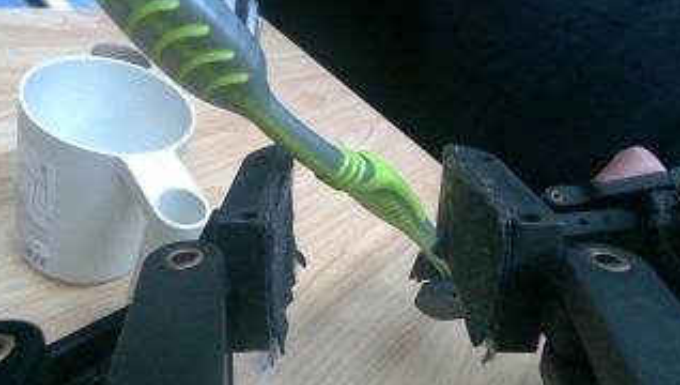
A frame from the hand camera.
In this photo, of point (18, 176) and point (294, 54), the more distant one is point (294, 54).
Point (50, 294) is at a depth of 23.2 centimeters.
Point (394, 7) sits 124.9 centimeters from the camera.
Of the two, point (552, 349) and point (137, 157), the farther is point (137, 157).
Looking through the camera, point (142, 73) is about 23.7 centimeters away.
